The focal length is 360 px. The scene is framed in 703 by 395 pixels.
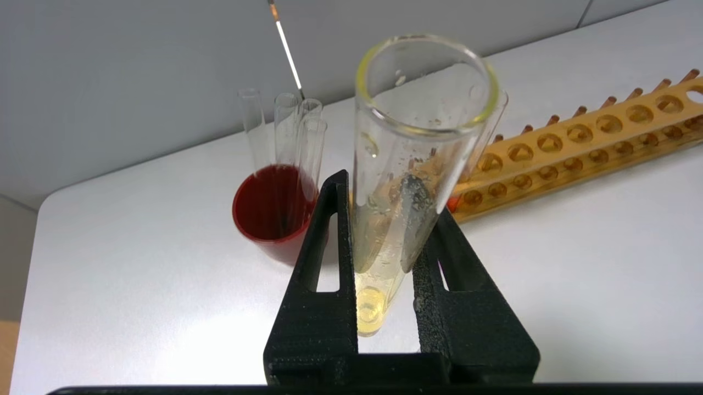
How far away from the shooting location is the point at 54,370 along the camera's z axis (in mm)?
375

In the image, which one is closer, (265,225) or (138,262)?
(265,225)

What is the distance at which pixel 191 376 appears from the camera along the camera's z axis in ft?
1.159

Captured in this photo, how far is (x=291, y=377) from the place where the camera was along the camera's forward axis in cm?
6.9

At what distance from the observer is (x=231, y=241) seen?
0.417 meters

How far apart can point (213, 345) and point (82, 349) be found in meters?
0.151

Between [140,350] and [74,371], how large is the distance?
73mm

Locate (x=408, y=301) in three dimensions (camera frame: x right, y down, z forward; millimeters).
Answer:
(62, 108, 359)

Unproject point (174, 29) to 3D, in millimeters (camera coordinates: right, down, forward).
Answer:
(-173, -165, 352)

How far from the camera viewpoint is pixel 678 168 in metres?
0.389

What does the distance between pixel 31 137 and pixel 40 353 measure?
0.798ft

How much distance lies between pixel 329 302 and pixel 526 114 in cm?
44.6

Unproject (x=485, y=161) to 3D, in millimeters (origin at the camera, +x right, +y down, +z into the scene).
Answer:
(126, -31, 324)

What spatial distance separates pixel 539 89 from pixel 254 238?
0.402 metres

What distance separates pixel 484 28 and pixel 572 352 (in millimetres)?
390

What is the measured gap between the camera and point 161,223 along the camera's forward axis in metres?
0.441

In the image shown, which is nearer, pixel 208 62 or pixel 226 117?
pixel 208 62

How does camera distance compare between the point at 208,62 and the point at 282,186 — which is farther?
the point at 208,62

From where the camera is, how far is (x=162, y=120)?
1.452 ft

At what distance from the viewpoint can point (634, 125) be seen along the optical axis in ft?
1.059

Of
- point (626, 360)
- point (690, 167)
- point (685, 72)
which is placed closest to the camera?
point (626, 360)

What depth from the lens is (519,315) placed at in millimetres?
341

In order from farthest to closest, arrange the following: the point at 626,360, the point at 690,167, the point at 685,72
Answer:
1. the point at 685,72
2. the point at 690,167
3. the point at 626,360
